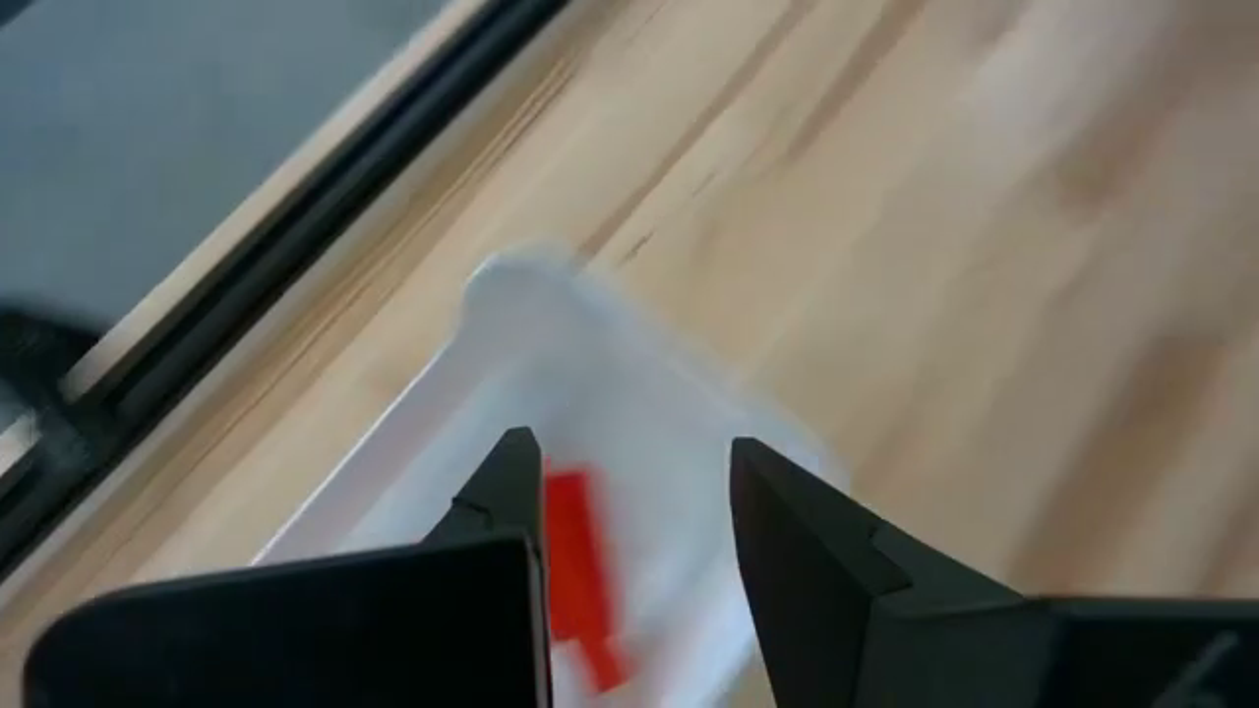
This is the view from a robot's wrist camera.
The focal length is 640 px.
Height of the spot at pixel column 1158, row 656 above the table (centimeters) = 23.5
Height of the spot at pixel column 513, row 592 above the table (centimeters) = 22.0
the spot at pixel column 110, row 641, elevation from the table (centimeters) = 22.4
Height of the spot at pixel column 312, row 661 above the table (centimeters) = 21.9
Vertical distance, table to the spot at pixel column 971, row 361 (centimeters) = 0.0
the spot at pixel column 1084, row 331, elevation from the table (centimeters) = 0.0
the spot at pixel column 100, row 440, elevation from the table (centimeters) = 1.8
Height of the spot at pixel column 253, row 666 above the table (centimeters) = 22.0
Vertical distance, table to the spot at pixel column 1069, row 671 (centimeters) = 23.4
